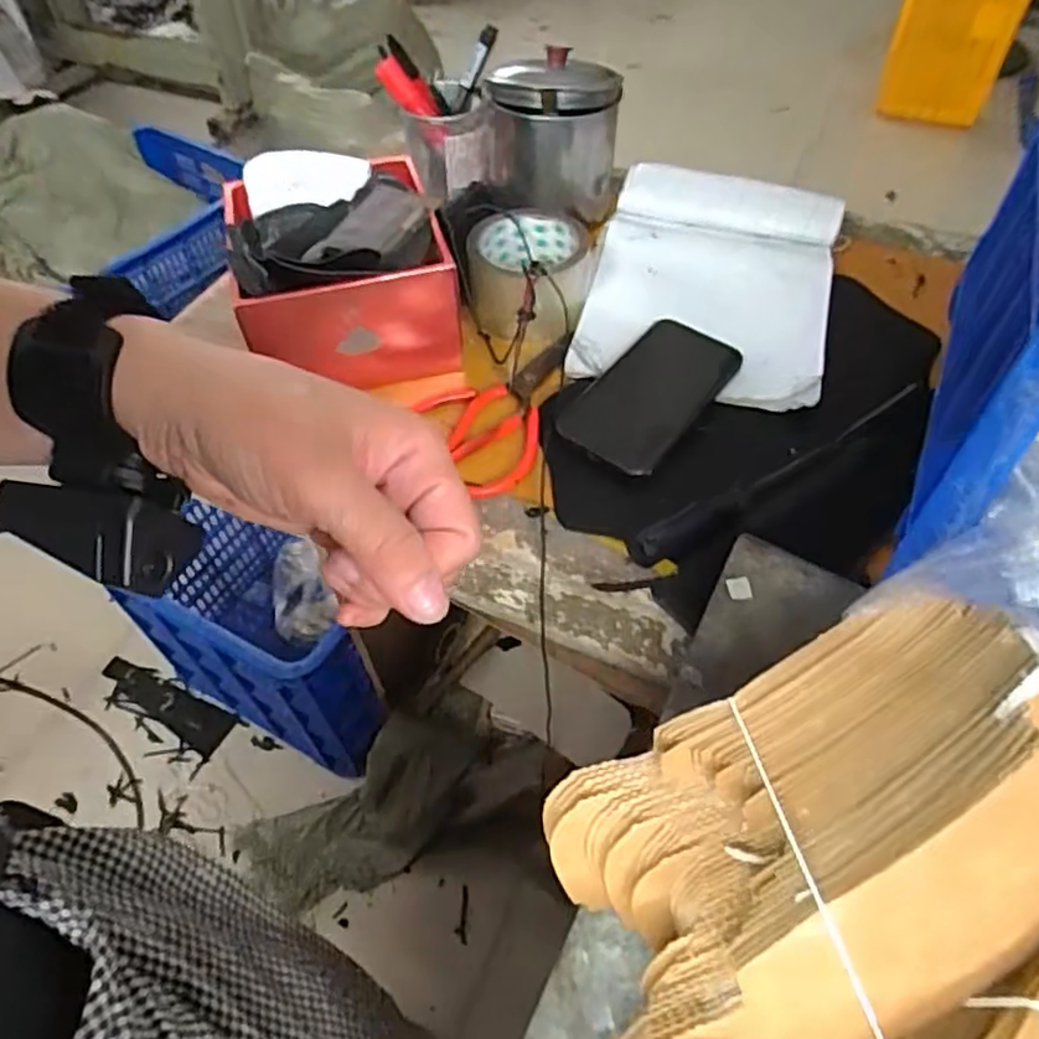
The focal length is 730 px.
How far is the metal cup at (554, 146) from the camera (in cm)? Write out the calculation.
Edge pixels: (553, 45), (553, 211)
Real span parallel to the image plane ≈ 15.1 cm
Span in the image = 211 - 45 = 166 px
Depth = focal length * real span / span in the image = 730 * 15.1 / 166 = 66.4 cm
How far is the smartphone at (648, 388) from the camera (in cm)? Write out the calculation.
Edge pixels: (697, 332), (591, 457)
Real span parallel to the image plane ≈ 12.2 cm
Span in the image = sqrt((697 - 591)^2 + (457 - 332)^2) = 164 px
Depth = focal length * real span / span in the image = 730 * 12.2 / 164 = 54.3 cm
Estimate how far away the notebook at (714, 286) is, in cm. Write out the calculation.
Edge pixels: (595, 268), (829, 307)
Real span parallel to the image plane ≈ 20.2 cm
Span in the image = sqrt((829 - 595)^2 + (307 - 268)^2) = 237 px
Depth = focal length * real span / span in the image = 730 * 20.2 / 237 = 62.2 cm
